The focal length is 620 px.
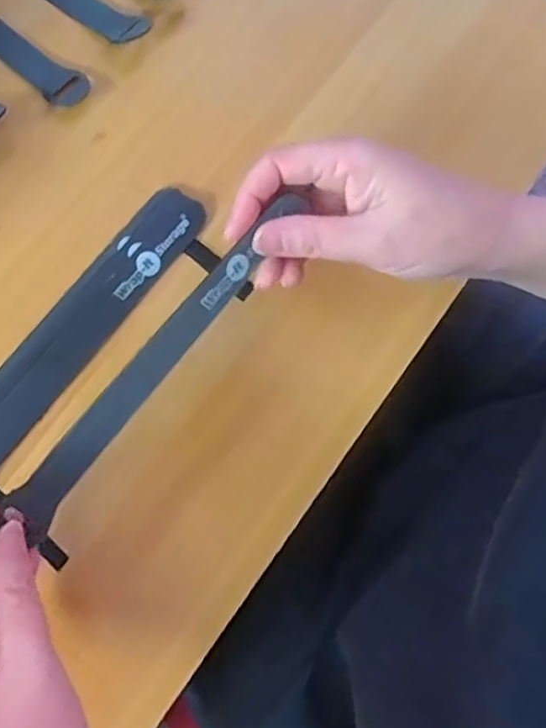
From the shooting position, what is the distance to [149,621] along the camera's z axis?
316 mm

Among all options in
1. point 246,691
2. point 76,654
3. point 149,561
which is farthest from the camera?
point 246,691

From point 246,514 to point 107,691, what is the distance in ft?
0.33

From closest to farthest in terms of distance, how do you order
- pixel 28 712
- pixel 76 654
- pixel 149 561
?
pixel 28 712, pixel 76 654, pixel 149 561

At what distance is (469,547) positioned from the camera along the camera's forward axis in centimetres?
40.1

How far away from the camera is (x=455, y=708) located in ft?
0.72

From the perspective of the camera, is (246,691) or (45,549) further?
(246,691)

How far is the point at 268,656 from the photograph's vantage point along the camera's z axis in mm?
386

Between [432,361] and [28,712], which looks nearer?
[28,712]

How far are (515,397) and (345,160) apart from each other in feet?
0.65

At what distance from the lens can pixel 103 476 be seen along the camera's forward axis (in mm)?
323

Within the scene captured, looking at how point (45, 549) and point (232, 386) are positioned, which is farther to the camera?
point (232, 386)

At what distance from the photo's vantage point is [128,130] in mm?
331

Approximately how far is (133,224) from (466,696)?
231 millimetres

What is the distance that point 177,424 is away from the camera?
0.34 m

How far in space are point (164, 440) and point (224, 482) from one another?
37 millimetres

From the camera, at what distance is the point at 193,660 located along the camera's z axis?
1.041ft

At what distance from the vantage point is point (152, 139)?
33.6 centimetres

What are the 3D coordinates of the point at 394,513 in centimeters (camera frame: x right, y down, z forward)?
(6.2, 8.0, 40.6)

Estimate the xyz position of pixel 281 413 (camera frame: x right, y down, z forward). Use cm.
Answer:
(0.1, 2.3, 34.8)

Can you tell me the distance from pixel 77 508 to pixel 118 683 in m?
0.07

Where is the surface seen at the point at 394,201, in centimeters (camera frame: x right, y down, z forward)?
(5.0, -7.2, 27.9)

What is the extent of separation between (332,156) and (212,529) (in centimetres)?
19.4
